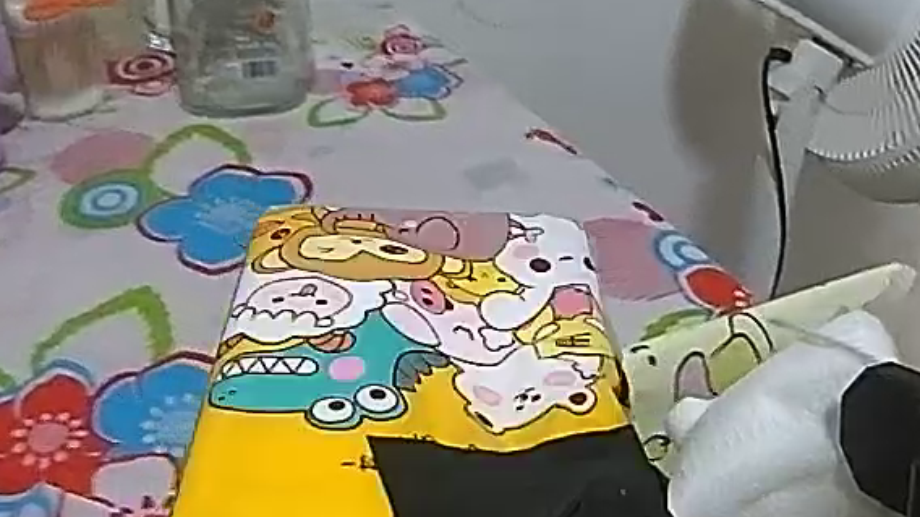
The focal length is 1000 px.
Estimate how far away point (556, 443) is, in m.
0.11
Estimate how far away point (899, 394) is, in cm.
11.8
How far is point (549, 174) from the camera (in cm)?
48.8
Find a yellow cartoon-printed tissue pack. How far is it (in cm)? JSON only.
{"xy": [415, 496], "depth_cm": 9.7}
